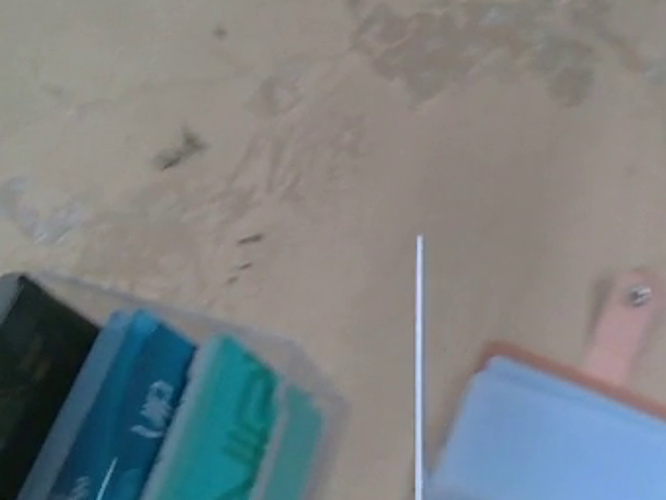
- the spot at pixel x=85, y=153 distance to camera (mm): 429
- the spot at pixel x=404, y=61 distance to camera (mm): 463
- the spot at pixel x=196, y=4 distance to camera (mm): 505
- the spot at pixel x=75, y=122 distance to camera (mm): 444
- the spot at pixel x=518, y=95 distance to camera (mm): 440
- the spot at pixel x=298, y=124 distance to camera (mm): 434
